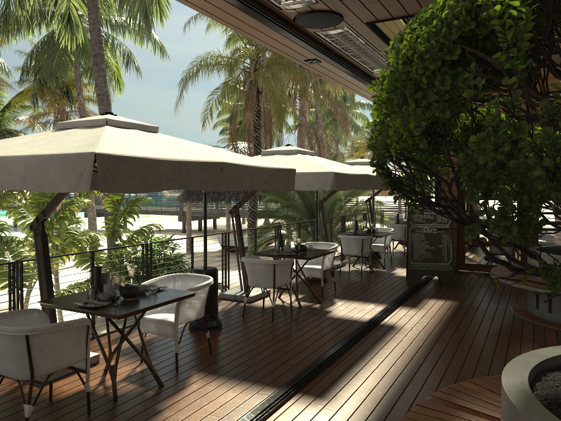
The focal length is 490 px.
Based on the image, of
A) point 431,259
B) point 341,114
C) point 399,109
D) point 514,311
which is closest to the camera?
point 399,109

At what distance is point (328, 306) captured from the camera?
22.7ft

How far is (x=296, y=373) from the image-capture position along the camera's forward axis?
442 cm

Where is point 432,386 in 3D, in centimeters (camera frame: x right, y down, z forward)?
(130, 158, 414)

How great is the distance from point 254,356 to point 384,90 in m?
3.80

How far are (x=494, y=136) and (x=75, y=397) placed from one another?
390 cm

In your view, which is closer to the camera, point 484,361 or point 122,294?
point 122,294

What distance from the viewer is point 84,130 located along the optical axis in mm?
3675

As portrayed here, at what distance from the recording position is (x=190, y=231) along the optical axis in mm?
27802

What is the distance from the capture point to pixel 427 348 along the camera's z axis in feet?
16.7

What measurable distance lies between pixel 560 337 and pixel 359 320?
2.27 m

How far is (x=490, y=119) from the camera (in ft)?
3.68

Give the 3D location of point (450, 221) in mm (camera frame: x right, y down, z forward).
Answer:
(2969, 359, 8506)

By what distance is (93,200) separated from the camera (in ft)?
82.0

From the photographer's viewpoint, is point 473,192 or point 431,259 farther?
point 431,259

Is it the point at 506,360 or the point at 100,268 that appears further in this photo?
the point at 506,360

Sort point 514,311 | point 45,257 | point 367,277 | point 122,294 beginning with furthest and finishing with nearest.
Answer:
point 367,277, point 514,311, point 45,257, point 122,294

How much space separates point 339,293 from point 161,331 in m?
3.89

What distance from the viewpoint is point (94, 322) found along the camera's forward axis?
540cm

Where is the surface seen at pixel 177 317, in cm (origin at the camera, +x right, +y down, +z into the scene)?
(-95, 106, 446)

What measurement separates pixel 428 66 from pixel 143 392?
3654 millimetres

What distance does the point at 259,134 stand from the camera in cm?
1690

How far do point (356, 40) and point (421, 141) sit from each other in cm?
314
